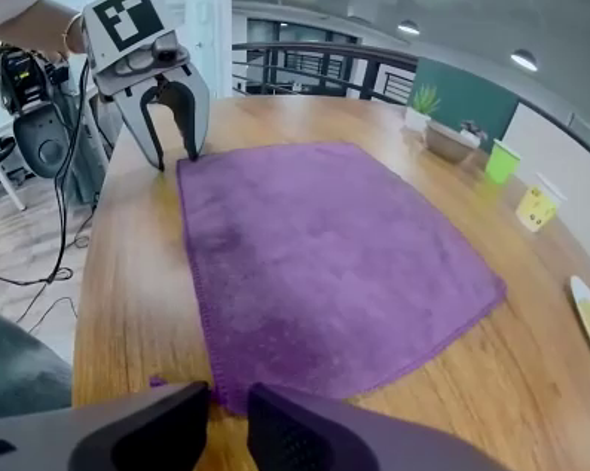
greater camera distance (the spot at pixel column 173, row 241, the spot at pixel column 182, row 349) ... The spot at pixel column 173, row 241.
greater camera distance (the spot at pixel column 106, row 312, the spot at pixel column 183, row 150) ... The spot at pixel column 183, row 150.
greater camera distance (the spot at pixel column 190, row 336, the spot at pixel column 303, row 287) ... The spot at pixel column 303, row 287.
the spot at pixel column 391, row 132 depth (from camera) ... 19.6 in.
